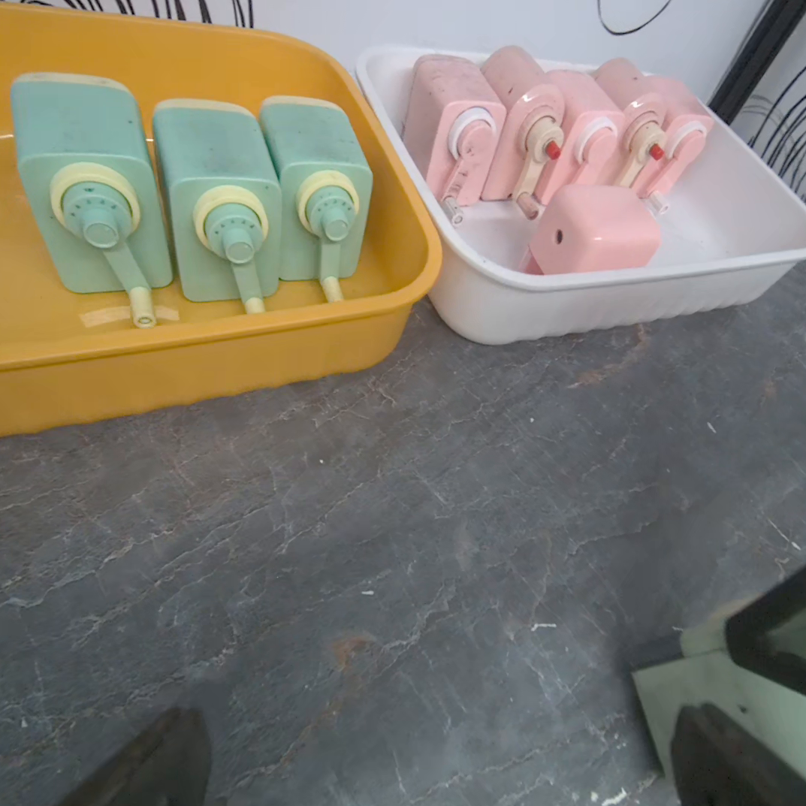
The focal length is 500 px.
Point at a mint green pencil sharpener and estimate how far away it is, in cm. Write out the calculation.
Position in the image: (219, 179)
Endpoints: (170, 214), (280, 194)
Size in pixels = sqrt((280 - 170)^2 + (214 - 194)^2) = 112 px
True size: about 5.4 cm
Depth = focal length * true size / size in pixels = 500 * 5.4 / 112 = 24.1 cm
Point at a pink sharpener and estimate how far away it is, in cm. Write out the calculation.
Position in the image: (600, 232)
Endpoints: (534, 231), (657, 223)
Size in pixels = sqrt((657 - 534)^2 + (231 - 223)^2) = 123 px
True size: about 8.0 cm
Depth = focal length * true size / size in pixels = 500 * 8.0 / 123 = 32.5 cm
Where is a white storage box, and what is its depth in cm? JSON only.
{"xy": [740, 228], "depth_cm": 47.2}
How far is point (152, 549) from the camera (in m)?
0.230
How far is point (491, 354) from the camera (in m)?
0.349
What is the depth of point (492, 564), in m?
0.269
